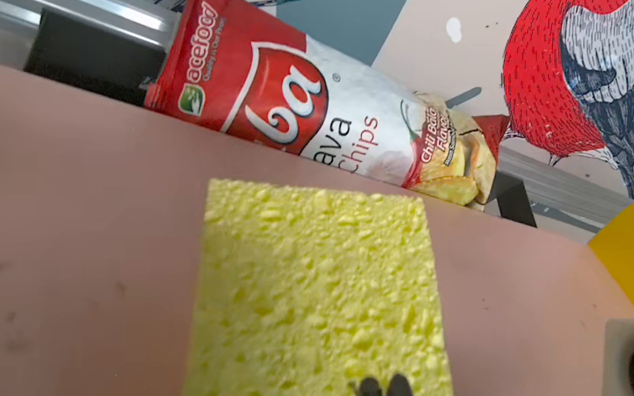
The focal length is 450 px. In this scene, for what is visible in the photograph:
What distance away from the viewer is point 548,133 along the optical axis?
48.3 centimetres

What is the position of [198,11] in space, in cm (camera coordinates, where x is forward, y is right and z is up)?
(25.1, -6.3, 9.7)

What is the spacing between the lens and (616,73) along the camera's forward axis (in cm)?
44.3

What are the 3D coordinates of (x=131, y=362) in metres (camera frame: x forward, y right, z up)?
(0.156, -0.055, -0.045)

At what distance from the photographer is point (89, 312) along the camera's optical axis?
0.160m

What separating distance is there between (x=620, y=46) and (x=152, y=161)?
457 mm

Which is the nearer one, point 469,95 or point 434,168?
point 434,168

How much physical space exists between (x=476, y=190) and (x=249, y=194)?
0.258 meters

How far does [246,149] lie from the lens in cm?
25.6

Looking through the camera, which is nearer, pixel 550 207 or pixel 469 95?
pixel 469 95

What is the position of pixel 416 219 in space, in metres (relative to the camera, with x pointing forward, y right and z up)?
(0.121, 0.027, -0.005)

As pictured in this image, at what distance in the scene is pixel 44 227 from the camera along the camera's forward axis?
0.171 metres

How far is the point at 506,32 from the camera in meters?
0.387

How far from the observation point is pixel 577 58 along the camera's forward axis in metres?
0.421

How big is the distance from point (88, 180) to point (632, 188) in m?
0.657

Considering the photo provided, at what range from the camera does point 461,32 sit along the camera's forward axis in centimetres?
37.9

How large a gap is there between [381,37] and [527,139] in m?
0.226

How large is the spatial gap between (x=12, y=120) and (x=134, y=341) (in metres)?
0.100

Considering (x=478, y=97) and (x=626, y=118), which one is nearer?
(x=478, y=97)

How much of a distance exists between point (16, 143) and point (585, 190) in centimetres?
55.3

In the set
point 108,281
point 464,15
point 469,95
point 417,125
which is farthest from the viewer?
point 469,95

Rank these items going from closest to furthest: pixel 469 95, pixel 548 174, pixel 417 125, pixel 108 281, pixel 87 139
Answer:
1. pixel 108 281
2. pixel 87 139
3. pixel 417 125
4. pixel 469 95
5. pixel 548 174

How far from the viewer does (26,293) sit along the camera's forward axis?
0.155m
